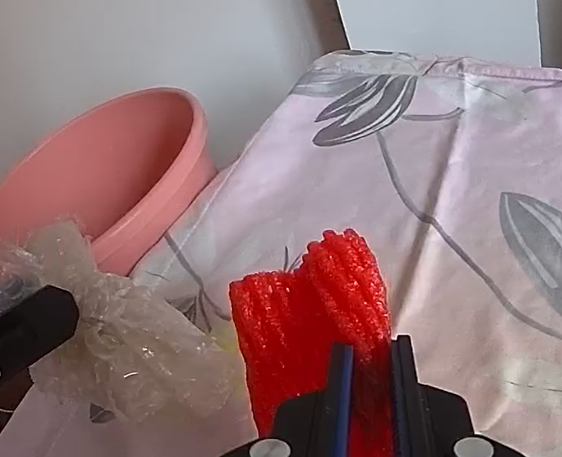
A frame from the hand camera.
[INFO] line length the spot at (99, 243) to the spot at (356, 250) (inches): 7.5
[INFO] the spot at (285, 2) camera range (inches): 27.3
[INFO] the spot at (272, 228) depth estimate (inches): 11.6
[INFO] nearer the camera, the spot at (99, 243) or the spot at (545, 307): spot at (545, 307)
[INFO] the spot at (174, 45) z distance from camera (inches): 28.7
[INFO] the spot at (356, 250) distance from viewpoint (inches): 5.5
[INFO] the spot at (75, 8) z distance from camera (inches): 26.5
